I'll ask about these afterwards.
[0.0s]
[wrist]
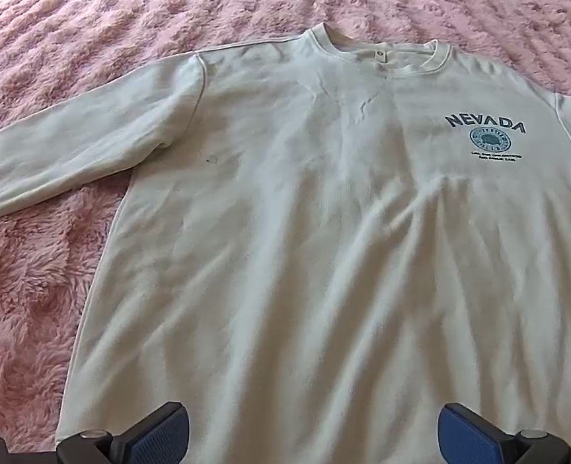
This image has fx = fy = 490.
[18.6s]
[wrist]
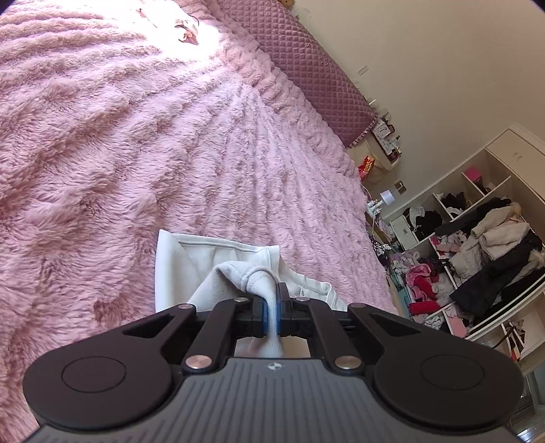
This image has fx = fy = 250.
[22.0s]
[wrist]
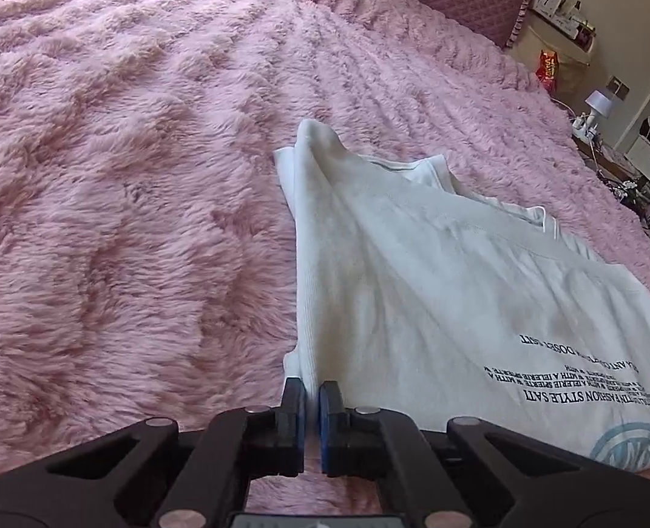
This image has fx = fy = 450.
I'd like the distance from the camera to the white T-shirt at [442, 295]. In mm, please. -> About 271 mm
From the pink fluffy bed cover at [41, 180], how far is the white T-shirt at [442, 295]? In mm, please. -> About 245 mm
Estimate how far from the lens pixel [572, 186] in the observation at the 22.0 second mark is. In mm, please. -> About 785 mm
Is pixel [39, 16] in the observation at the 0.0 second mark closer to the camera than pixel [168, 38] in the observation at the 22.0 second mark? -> No
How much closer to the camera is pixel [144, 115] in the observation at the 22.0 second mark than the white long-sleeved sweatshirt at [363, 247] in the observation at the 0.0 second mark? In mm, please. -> 84 mm
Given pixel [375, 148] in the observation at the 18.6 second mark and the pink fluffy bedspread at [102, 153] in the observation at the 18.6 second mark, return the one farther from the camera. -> Pixel [375, 148] in the observation at the 18.6 second mark
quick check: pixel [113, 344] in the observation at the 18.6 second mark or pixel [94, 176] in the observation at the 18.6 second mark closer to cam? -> Pixel [113, 344] in the observation at the 18.6 second mark
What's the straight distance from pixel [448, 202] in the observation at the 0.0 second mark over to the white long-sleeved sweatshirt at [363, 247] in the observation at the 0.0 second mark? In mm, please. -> About 102 mm
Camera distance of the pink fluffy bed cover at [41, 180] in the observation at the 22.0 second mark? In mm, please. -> About 214 mm
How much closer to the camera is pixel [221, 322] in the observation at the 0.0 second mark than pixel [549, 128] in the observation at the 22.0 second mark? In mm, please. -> 884 mm
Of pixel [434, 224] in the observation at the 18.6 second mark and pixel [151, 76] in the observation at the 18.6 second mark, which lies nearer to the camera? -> Pixel [151, 76] in the observation at the 18.6 second mark
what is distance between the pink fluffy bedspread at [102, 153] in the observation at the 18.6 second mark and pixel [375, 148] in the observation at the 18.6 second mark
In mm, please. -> About 2101 mm
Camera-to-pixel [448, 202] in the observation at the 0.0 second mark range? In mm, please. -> About 421 mm
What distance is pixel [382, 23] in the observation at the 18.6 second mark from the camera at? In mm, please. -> About 1422 mm
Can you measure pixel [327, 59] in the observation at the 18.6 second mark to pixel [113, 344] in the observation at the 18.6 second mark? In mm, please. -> About 1975 mm
